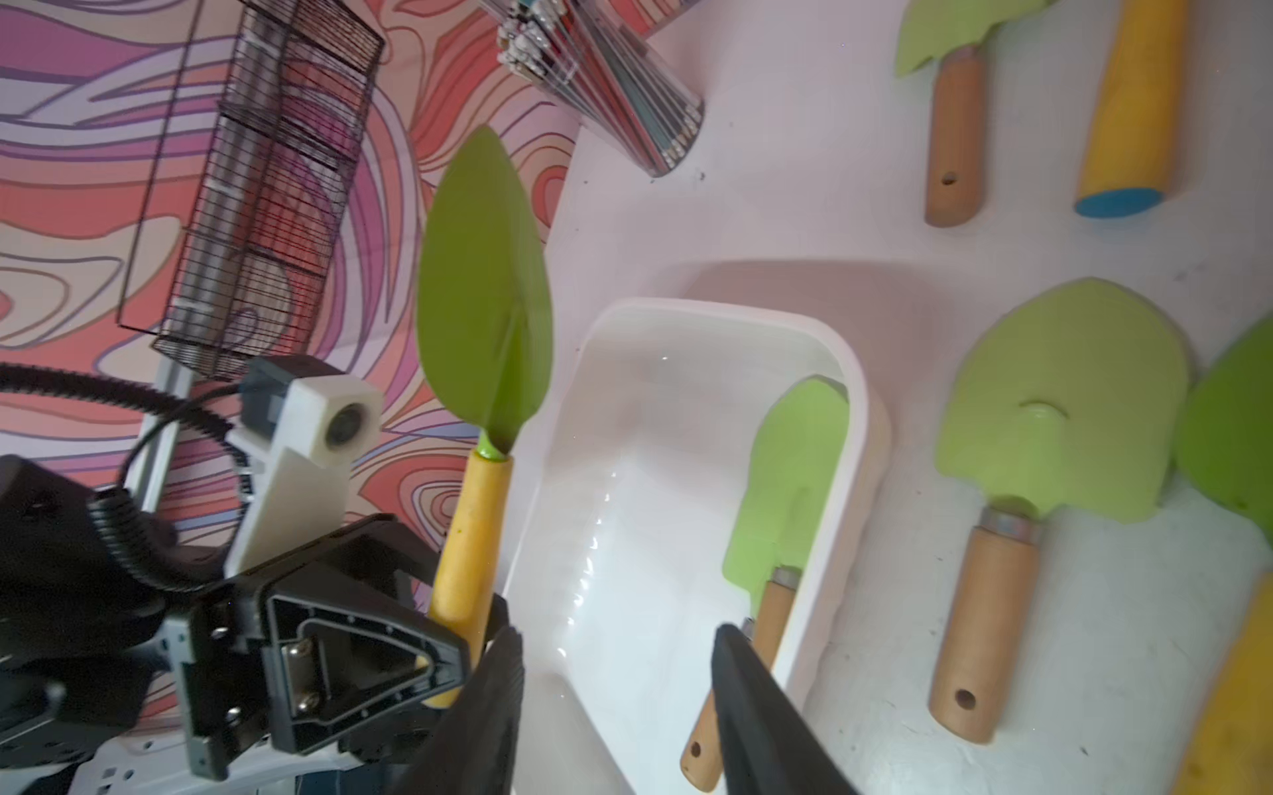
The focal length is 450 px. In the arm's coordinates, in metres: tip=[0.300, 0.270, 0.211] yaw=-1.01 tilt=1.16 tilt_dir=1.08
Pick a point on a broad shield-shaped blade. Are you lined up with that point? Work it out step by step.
Broad shield-shaped blade: pixel (1055, 405)
Spot straight below the gripper: (934, 642)
Offset right in the picture ≈ 0.073 m
Offset up in the picture ≈ 0.084 m
Picture right, in the arm's axes = (cos(yaw), sin(yaw)) = (cos(-1.01), sin(-1.01)) = (0.532, -0.847)
Picture up, in the arm's axes = (-sin(yaw), cos(yaw)) = (0.847, 0.532)
Move = offset right × picture right + offset up × picture up = 0.073 × (0.532, -0.847) + 0.084 × (0.847, 0.532) = (0.110, -0.017) m
Goal = tip + move = (0.300, 0.270) + (0.110, -0.017) = (0.410, 0.253) m
Distance to move = √(0.110² + (-0.017)²) = 0.111 m
Lined up (within 0.02 m)? 0.111 ≥ 0.02, so no
